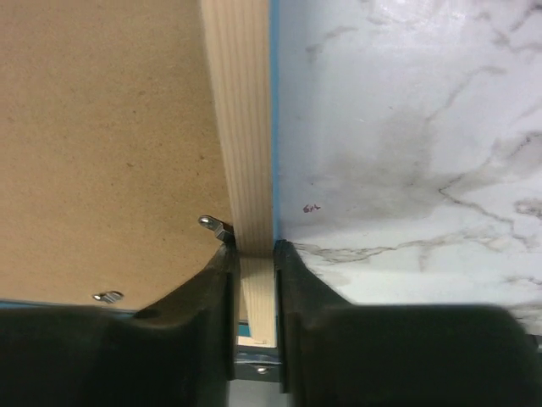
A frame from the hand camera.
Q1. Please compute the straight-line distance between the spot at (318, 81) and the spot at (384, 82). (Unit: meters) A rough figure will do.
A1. About 0.02 m.

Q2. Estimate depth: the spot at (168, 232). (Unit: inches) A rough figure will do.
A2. About 6 in.

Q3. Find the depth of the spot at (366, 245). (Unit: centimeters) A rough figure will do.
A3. About 16 cm.

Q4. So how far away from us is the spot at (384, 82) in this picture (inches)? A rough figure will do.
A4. About 4 in.

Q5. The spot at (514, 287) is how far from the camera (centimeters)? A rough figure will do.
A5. About 17 cm.

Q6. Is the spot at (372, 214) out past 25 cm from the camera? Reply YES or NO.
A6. NO.

